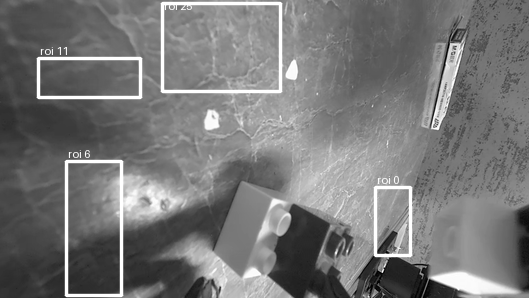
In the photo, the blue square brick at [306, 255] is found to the right of the gripper.
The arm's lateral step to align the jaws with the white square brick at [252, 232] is 0.005 m to the left.
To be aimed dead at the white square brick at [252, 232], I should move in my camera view up.
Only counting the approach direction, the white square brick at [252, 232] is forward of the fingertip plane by 0.010 m.
